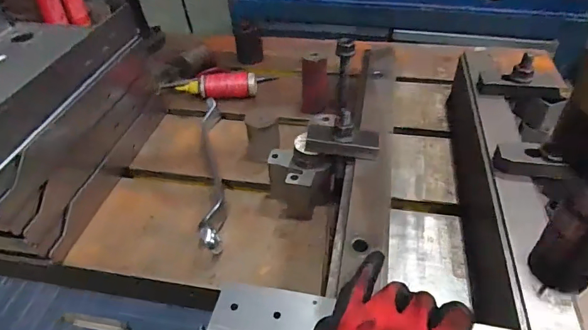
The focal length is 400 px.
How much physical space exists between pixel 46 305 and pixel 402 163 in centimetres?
89.5

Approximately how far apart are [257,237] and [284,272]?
0.206ft

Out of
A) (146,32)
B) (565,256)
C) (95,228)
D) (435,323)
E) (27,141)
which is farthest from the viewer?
(146,32)

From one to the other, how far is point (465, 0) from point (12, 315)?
114.8 centimetres

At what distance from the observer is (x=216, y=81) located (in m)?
0.67

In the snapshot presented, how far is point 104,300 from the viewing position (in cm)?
110.5

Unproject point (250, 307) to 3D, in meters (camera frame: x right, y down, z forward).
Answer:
(-0.034, 0.113, 0.320)

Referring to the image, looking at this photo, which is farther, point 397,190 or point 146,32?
point 146,32

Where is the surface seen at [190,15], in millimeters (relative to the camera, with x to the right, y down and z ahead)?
(-245, -352, 947)

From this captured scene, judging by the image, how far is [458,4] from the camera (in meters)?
0.80

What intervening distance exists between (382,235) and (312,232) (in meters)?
0.12

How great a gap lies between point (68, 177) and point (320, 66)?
37.5cm

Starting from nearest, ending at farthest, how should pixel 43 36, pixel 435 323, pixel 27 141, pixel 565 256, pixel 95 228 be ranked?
pixel 565 256 < pixel 435 323 < pixel 27 141 < pixel 95 228 < pixel 43 36

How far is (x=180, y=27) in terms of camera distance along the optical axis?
0.94 meters

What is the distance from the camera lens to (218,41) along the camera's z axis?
101.1cm

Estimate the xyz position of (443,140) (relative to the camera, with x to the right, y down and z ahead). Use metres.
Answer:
(0.216, -0.035, 0.581)

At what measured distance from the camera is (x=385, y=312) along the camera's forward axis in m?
0.28

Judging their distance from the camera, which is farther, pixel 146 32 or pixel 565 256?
pixel 146 32

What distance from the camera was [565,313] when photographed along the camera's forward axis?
306 millimetres

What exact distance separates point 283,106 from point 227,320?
1.411 feet

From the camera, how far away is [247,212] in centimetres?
50.0

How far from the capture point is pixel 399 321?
270 millimetres
